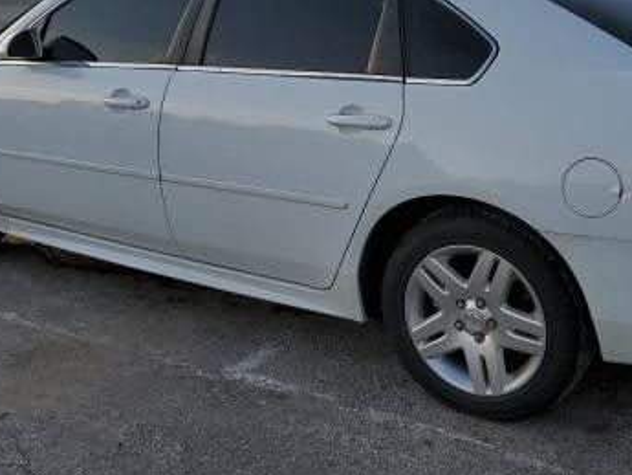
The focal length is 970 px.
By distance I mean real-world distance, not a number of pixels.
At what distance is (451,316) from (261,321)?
1.19 meters

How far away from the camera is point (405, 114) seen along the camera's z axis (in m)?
3.05

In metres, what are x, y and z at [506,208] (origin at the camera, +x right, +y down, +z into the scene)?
(0.56, -0.09, 2.83)

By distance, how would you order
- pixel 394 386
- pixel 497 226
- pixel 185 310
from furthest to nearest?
pixel 185 310, pixel 394 386, pixel 497 226

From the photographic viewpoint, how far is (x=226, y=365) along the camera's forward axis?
3733 mm

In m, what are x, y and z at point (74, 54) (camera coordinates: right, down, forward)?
(-1.00, -0.76, 4.09)

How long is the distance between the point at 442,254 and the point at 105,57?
68.6 inches

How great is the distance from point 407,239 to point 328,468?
75 cm

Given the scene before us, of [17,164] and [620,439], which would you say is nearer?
[620,439]

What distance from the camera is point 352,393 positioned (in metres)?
3.46

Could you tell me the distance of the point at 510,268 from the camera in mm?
2933

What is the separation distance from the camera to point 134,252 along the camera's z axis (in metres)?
4.06

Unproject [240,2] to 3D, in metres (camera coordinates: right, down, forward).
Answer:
(-0.28, -0.88, 3.63)

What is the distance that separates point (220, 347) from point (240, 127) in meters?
0.94

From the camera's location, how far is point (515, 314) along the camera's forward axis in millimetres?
2983

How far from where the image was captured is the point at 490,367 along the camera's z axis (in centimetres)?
311

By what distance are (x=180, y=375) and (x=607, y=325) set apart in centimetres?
163

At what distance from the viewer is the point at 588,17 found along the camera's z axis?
2.91m

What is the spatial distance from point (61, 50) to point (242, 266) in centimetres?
128

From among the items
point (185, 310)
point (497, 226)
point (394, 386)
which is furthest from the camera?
point (185, 310)

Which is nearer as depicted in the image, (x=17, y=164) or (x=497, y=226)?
(x=497, y=226)

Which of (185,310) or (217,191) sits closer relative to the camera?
(217,191)

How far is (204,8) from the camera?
12.2ft
